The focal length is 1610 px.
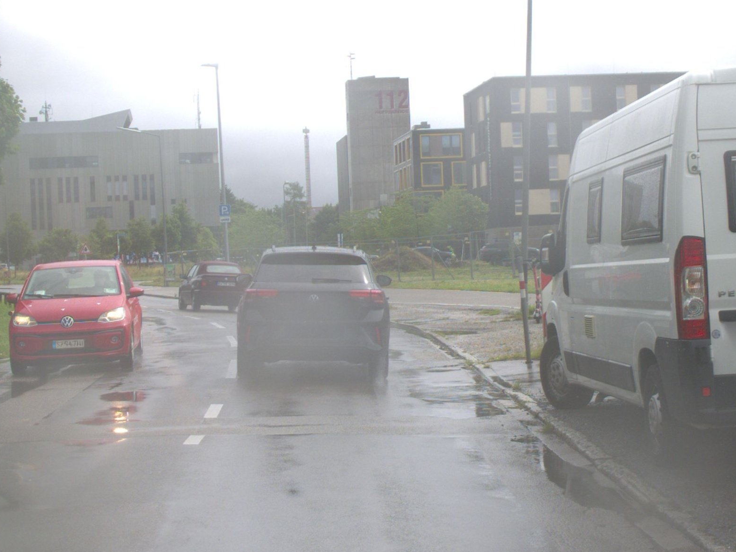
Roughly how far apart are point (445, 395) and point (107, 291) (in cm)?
614

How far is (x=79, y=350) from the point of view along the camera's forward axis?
21567mm

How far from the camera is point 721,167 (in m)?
9.46

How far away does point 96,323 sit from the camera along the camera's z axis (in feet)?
71.0

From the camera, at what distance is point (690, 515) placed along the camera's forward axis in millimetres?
8684

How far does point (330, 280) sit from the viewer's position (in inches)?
699

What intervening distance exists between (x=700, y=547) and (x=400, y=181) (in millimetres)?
10014

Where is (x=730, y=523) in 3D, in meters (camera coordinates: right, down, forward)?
(2.08, 1.41, 9.31)

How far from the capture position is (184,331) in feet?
57.8

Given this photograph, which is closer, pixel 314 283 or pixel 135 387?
pixel 314 283

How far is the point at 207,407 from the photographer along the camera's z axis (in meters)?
14.9

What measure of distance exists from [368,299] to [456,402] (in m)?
1.54

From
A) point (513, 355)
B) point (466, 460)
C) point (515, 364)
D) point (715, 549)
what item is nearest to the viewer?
point (715, 549)

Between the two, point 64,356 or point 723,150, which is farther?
point 64,356

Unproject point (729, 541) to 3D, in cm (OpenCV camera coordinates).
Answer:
(207, 151, 929)

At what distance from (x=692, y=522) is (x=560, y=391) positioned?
210 inches

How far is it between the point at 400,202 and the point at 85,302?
6009mm

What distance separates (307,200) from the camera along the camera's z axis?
1789 centimetres

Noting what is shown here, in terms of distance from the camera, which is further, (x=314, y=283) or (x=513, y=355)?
(x=513, y=355)

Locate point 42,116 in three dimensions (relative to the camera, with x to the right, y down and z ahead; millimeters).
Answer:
(-7310, -3555, 36159)

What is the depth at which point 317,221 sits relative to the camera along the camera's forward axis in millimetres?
17665

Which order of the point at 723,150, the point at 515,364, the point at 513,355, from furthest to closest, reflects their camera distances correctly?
the point at 513,355 → the point at 515,364 → the point at 723,150

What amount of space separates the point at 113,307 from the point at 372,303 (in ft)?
17.9
